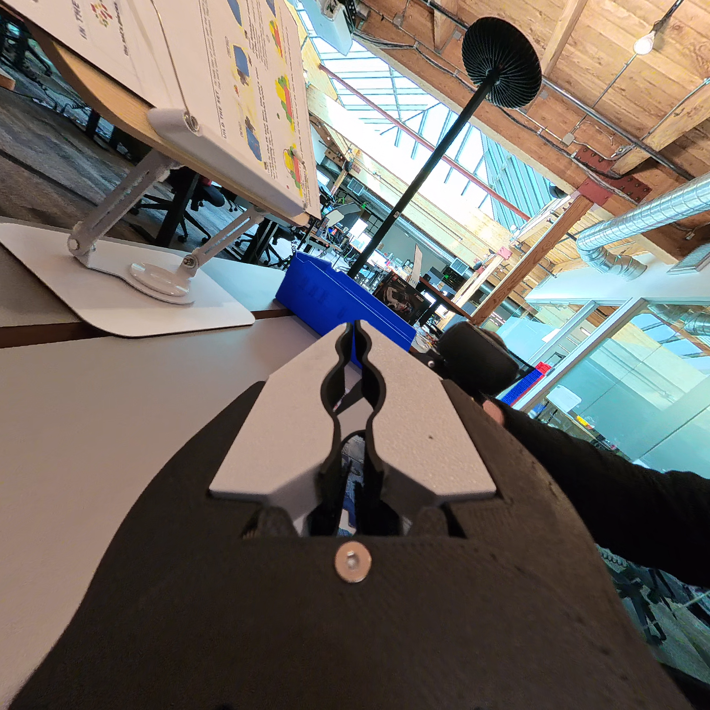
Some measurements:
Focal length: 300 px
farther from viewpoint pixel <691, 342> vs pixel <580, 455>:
pixel <691, 342>
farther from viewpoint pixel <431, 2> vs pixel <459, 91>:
pixel <459, 91>
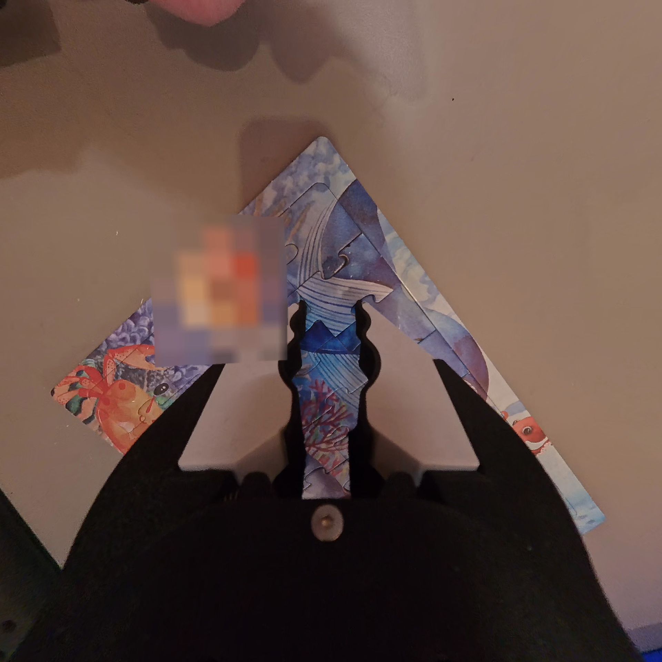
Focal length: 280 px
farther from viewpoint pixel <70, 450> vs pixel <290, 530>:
pixel <70, 450>
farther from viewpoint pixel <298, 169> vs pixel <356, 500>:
pixel <298, 169>
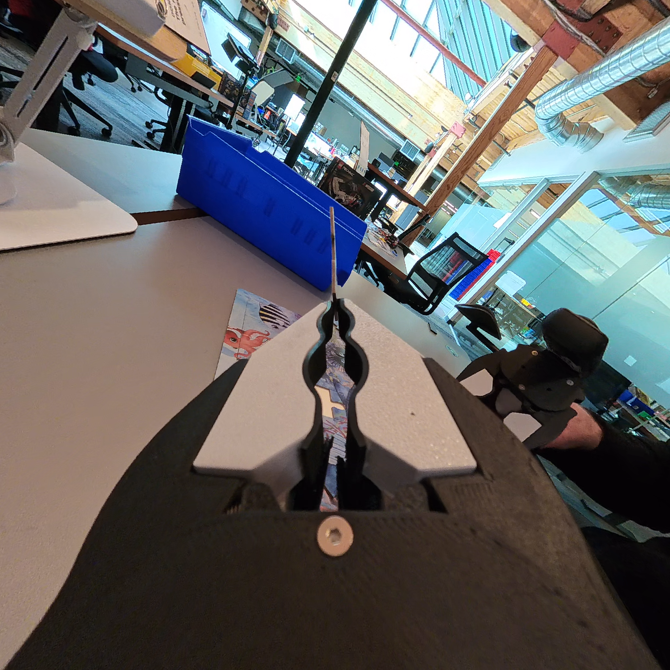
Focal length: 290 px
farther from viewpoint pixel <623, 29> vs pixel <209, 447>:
pixel <623, 29>
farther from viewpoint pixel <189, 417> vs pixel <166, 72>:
pixel <166, 72>
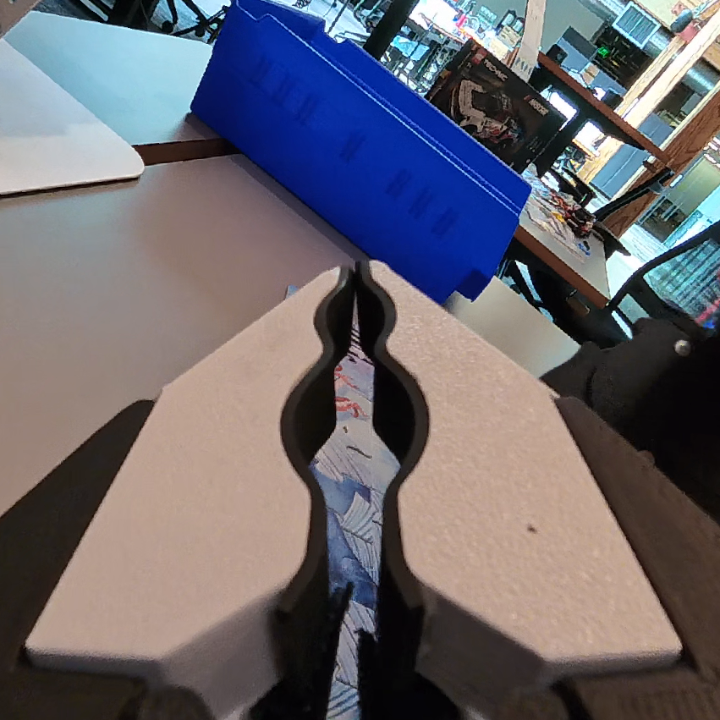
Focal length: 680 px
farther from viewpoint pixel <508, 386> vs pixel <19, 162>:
pixel <19, 162>
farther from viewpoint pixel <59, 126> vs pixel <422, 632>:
pixel <59, 126>
